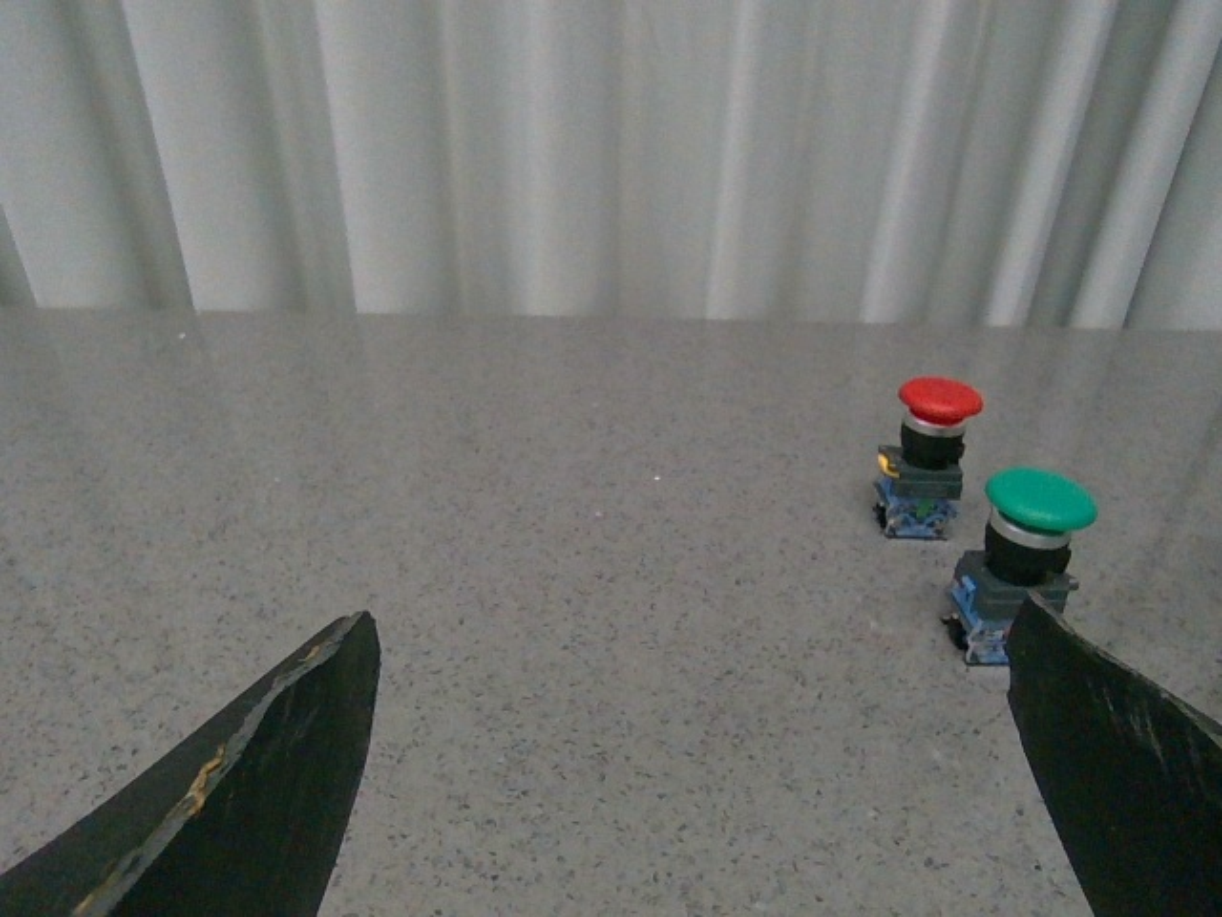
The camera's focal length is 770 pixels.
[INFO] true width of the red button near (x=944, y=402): 4 centimetres
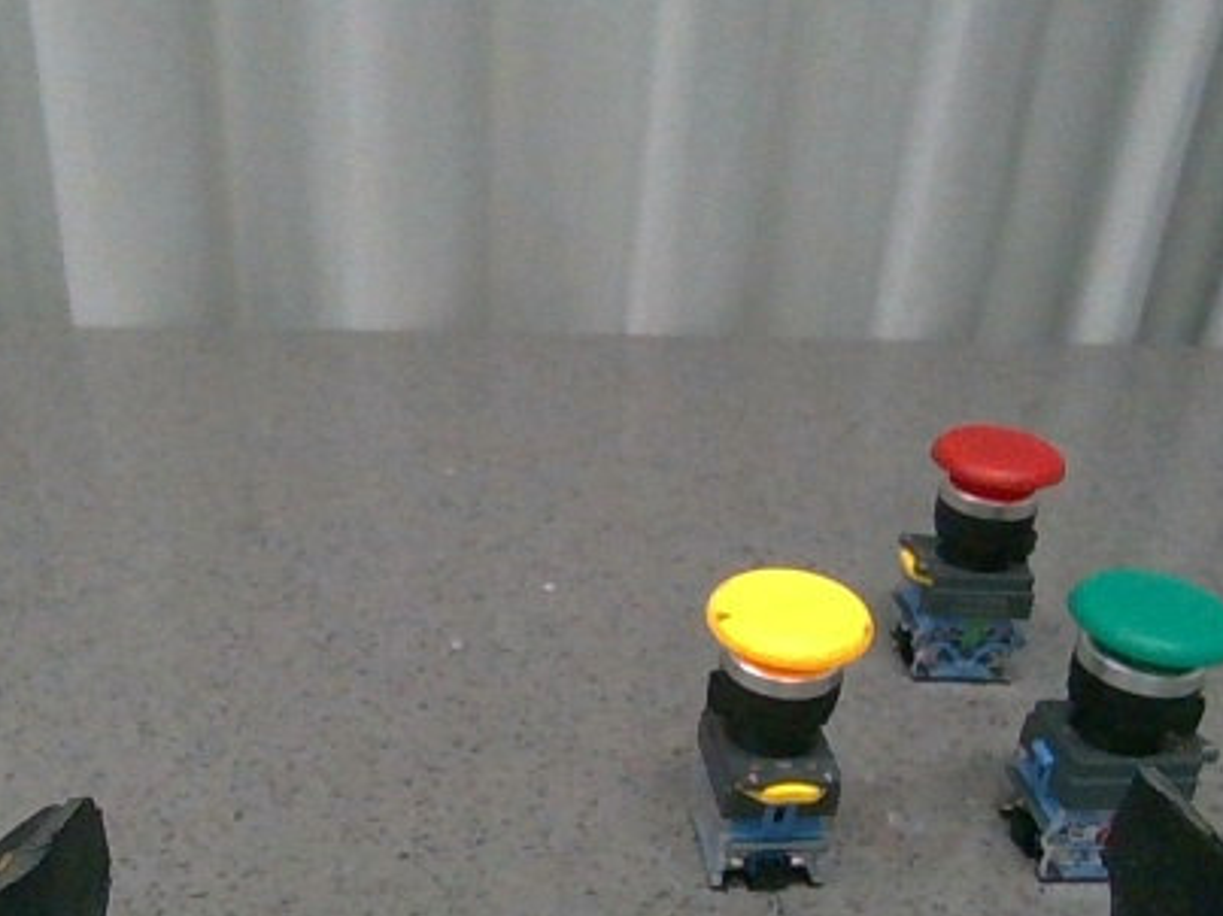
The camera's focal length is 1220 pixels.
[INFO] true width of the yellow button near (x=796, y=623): 4 centimetres
